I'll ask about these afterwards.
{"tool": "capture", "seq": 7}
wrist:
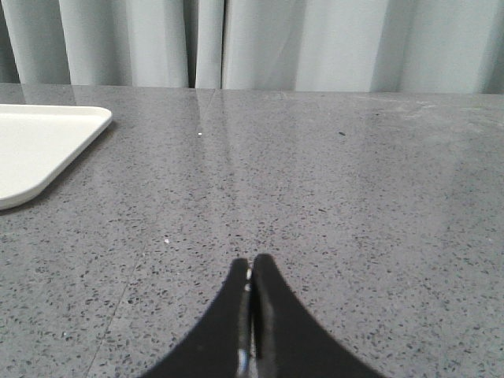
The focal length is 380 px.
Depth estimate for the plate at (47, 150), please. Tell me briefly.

Depth: 15 in.

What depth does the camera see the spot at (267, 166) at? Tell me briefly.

Roughly 14 in.

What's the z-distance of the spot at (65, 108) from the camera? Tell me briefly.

Approximately 18 in.

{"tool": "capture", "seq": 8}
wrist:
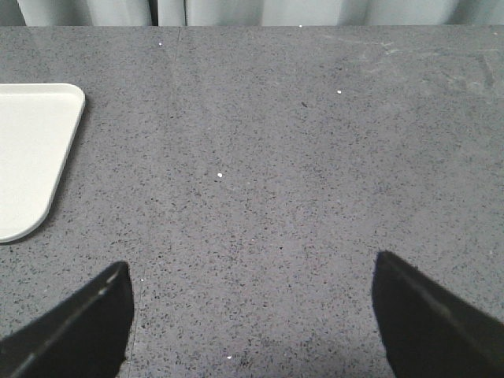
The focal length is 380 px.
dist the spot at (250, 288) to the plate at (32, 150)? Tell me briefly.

About 11 in, straight-line.

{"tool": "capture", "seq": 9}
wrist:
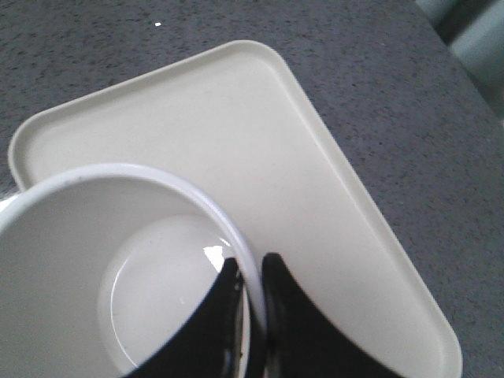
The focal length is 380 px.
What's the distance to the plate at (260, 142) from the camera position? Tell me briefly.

Roughly 12 in.

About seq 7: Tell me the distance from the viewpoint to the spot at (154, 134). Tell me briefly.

About 17 in from the camera.

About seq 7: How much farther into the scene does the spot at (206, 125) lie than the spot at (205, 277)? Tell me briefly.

About 9 in further away.

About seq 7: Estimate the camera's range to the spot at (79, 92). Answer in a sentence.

It's about 23 in away.

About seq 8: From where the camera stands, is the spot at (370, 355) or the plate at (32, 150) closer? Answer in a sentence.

That would be the spot at (370, 355).

